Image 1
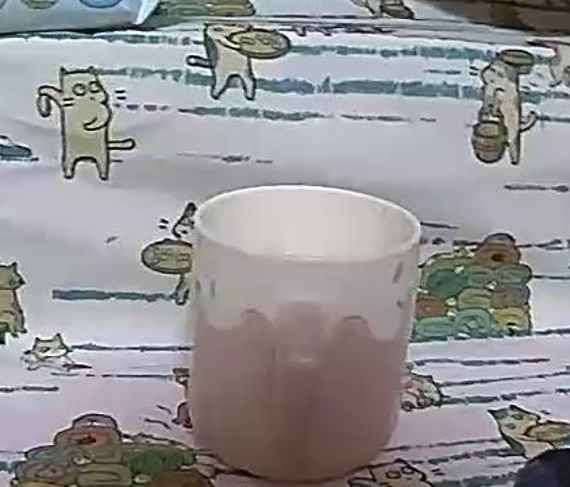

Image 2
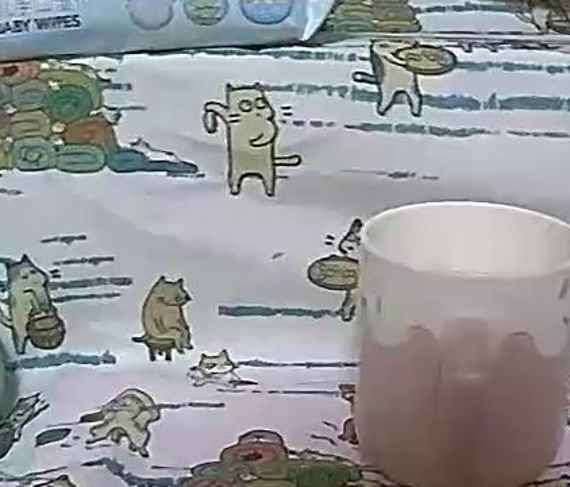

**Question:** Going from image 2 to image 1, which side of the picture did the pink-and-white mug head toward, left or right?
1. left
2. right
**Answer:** 1. left

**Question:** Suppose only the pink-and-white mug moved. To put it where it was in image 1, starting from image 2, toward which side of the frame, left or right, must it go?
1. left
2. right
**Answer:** 1. left

